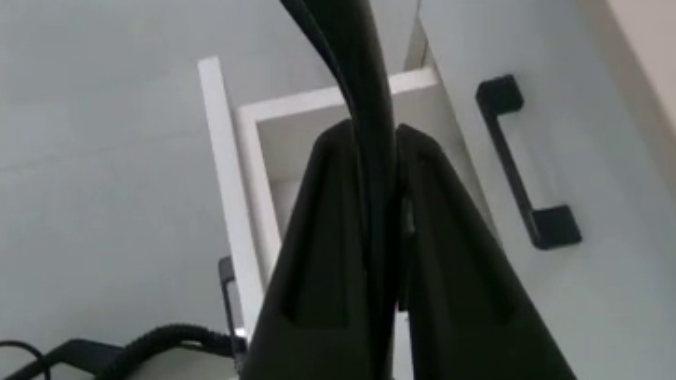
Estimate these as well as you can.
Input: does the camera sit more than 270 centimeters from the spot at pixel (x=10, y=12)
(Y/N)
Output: N
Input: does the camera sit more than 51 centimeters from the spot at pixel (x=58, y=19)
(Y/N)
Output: Y
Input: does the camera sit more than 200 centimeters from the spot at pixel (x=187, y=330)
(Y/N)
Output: N
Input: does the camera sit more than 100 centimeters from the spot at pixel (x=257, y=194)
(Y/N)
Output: N
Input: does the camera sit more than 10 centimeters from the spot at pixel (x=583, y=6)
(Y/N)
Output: Y
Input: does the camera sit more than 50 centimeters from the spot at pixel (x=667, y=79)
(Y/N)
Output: N
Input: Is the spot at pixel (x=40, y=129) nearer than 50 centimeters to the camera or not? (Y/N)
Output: N
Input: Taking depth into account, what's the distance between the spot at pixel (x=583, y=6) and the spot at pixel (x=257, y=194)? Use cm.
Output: It comes to 31.3 centimeters.
